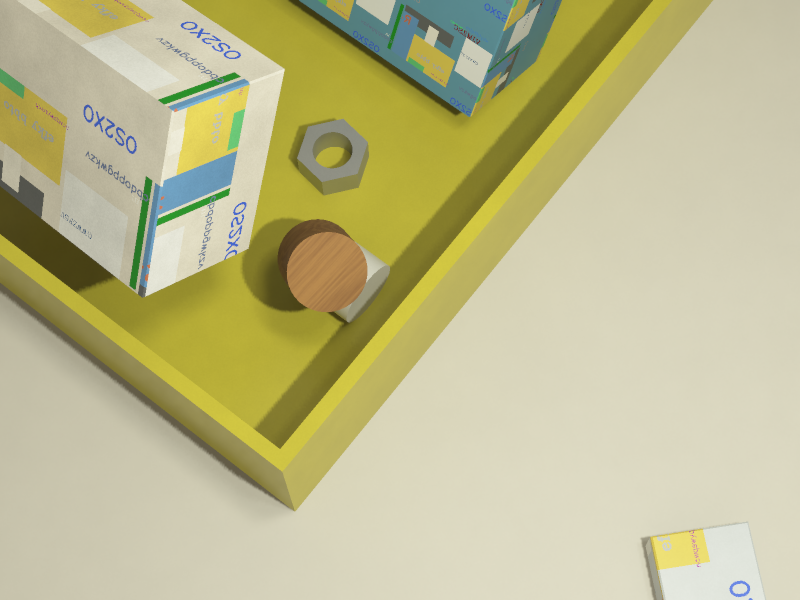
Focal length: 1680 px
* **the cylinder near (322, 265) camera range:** 30 inches.
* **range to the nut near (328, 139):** 34 inches.
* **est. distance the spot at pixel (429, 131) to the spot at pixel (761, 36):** 7 inches.
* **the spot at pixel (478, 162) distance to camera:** 34 inches.
